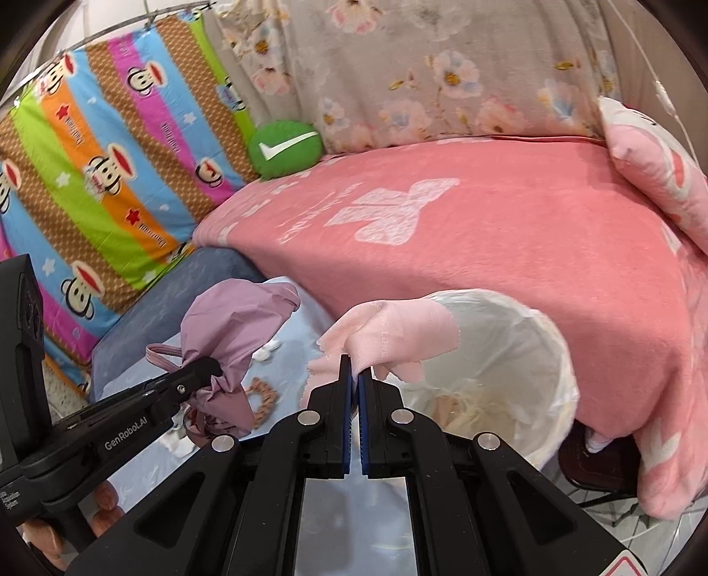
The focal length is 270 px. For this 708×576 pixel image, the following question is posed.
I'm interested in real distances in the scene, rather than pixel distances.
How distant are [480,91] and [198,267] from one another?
3.605 feet

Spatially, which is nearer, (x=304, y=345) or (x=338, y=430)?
(x=338, y=430)

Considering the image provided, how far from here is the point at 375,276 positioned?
43.2cm

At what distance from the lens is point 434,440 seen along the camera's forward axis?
68 millimetres

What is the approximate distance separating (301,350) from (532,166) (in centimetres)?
61.8

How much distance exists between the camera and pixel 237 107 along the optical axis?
38.73 inches

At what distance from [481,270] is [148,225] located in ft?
3.701

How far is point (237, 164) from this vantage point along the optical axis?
43.09 inches

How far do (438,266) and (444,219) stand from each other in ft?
0.403

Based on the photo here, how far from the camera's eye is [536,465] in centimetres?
15.6

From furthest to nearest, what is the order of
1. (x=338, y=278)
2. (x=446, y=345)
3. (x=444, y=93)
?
(x=444, y=93)
(x=338, y=278)
(x=446, y=345)

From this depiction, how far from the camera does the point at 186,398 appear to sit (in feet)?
0.422

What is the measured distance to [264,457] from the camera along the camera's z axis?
6.1 centimetres

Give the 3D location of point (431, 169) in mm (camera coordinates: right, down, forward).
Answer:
(192, -330, 629)

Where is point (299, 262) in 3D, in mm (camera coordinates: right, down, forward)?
(-117, -74, 556)

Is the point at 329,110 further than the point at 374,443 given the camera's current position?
Yes

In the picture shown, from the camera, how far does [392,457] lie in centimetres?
6.8

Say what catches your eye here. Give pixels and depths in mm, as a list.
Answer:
- purple cloth bag [234, 327]: 170 mm
